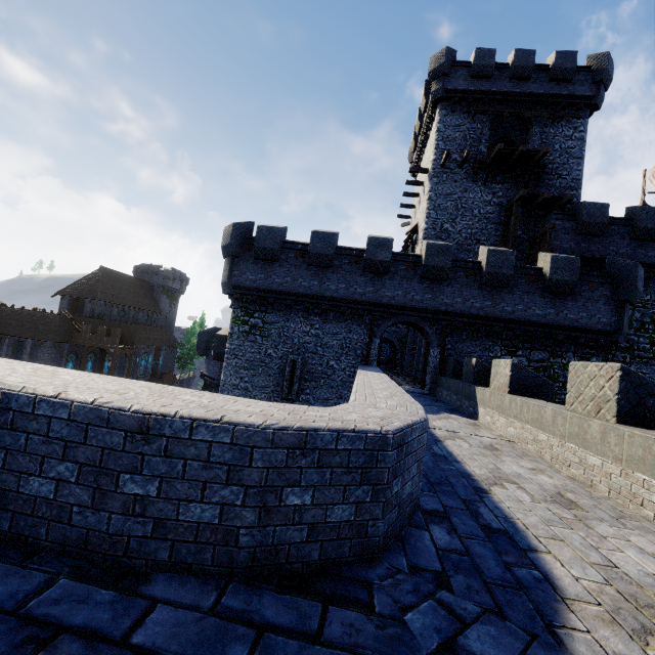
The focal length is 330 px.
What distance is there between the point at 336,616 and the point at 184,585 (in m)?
0.96

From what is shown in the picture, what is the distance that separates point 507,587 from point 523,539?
3.20ft

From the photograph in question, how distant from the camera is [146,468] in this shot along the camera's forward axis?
85.1 inches

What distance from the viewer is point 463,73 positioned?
2248 cm

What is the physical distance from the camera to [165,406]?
231 cm

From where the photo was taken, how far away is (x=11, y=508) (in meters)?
2.21

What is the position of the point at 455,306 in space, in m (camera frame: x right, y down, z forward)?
(6.60, -1.08, 16.83)

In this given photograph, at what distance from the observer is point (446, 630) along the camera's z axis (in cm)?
198

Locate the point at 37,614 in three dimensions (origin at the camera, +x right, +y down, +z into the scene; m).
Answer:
(-1.52, 1.51, 1.72)

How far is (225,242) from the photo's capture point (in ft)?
60.1

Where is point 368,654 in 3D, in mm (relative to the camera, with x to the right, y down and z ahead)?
(220, 1737, 1739)

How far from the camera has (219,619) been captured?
6.02 feet

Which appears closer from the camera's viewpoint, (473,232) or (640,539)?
(640,539)

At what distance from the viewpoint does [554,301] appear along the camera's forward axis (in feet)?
53.7

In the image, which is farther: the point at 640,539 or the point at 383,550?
the point at 640,539

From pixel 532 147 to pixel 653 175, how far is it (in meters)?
24.8

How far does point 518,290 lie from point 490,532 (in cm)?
1599

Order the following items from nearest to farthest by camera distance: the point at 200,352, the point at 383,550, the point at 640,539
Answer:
the point at 383,550 < the point at 640,539 < the point at 200,352

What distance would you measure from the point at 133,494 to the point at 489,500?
3.98 metres

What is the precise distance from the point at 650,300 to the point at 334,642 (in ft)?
83.5

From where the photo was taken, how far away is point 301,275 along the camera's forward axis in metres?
17.8

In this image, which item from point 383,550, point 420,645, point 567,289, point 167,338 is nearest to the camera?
point 420,645
